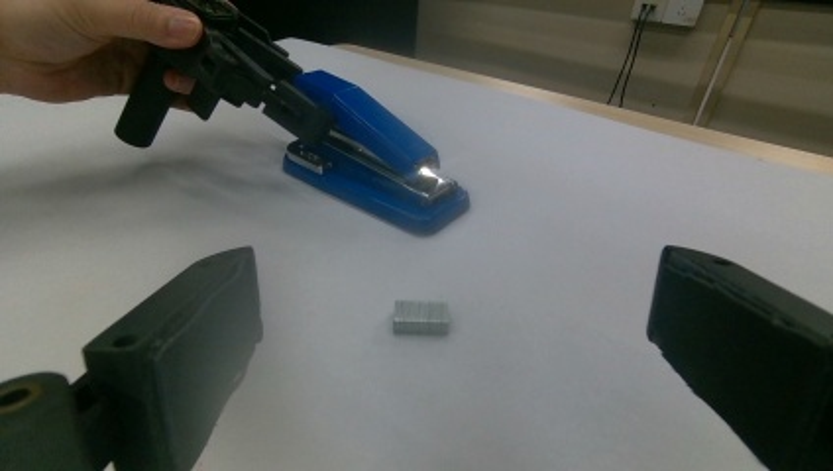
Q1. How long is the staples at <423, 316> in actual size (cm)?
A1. 2.5 cm end to end.

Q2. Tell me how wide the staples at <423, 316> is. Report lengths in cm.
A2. I'd put it at 1.5 cm.

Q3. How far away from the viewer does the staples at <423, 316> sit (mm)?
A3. Close to 185 mm.

